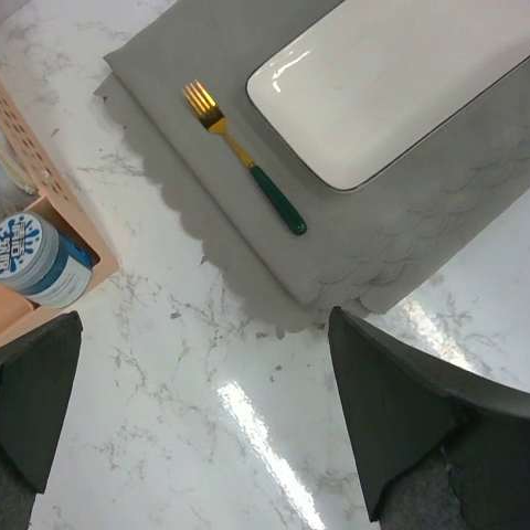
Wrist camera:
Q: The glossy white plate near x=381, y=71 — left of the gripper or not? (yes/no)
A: No.
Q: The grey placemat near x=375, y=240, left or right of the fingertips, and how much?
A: 157 mm right or so.
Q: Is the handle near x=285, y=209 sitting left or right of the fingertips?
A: Right, judging by the image.
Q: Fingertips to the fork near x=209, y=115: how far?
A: About 334 mm straight-line.
